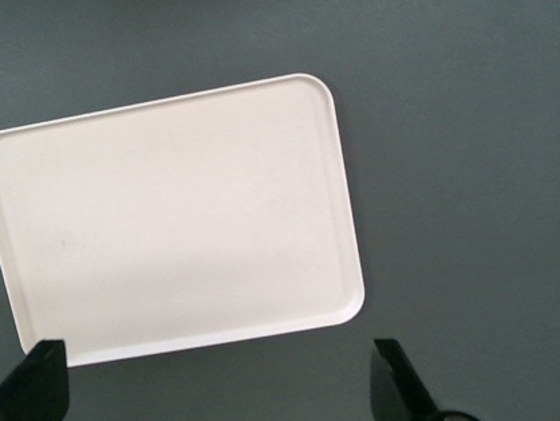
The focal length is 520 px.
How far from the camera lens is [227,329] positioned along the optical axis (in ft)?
1.890

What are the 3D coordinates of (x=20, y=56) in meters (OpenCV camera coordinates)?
(-0.269, -0.159, 0.507)

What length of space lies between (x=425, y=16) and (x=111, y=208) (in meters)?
0.380

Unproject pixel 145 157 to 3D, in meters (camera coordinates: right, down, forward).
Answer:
(-0.142, -0.056, 0.533)

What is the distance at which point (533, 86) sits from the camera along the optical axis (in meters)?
0.535

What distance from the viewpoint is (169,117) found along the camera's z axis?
52.5 cm

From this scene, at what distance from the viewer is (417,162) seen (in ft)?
1.794

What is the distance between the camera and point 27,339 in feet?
1.864

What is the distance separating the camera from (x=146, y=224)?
1.797 ft

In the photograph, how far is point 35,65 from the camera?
1.673 ft

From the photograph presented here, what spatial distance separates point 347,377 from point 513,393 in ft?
0.609

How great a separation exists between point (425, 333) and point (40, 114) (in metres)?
0.476

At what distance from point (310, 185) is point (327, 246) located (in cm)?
6.8

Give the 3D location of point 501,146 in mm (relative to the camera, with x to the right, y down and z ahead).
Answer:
(229, -67, 547)

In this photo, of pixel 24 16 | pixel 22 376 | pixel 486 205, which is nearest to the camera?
pixel 22 376

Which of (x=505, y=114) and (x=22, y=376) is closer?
(x=22, y=376)

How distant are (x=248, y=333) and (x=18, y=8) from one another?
0.421 meters

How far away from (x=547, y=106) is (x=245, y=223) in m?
0.334

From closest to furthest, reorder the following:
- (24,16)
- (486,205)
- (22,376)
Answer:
(22,376), (24,16), (486,205)

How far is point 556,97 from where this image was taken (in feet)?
1.767

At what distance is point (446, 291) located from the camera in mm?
577

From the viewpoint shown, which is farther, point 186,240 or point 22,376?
point 186,240
